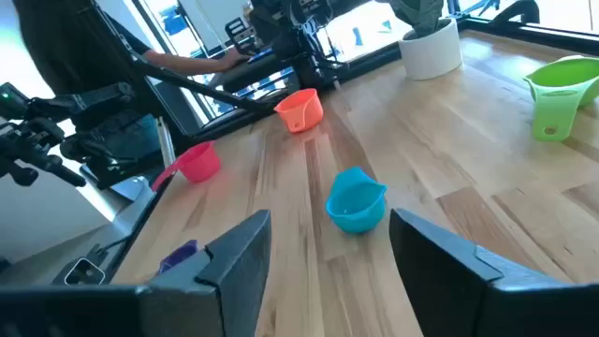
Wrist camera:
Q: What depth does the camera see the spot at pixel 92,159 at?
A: Roughly 80.0 centimetres
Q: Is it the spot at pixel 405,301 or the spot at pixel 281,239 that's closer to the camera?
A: The spot at pixel 405,301
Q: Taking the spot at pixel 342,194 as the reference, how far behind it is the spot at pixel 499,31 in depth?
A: Roughly 23.9 centimetres
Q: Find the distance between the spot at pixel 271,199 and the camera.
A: Roughly 43.3 centimetres
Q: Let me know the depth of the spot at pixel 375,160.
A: Roughly 40.7 centimetres
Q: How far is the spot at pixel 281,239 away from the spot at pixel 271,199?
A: Roughly 8.7 centimetres
